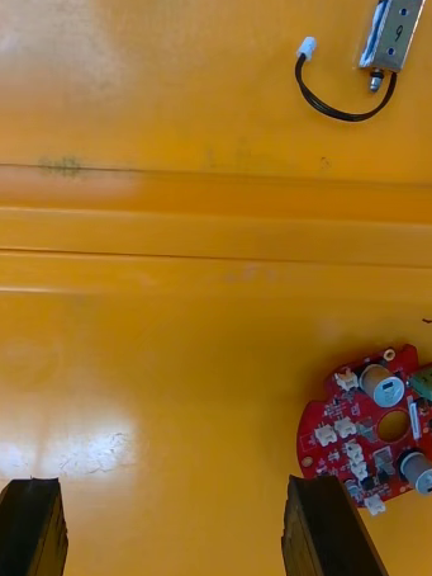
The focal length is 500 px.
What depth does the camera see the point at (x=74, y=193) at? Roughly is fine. 191 millimetres
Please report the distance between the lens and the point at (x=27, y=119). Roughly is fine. 205 millimetres
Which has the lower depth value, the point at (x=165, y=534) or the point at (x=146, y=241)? the point at (x=146, y=241)
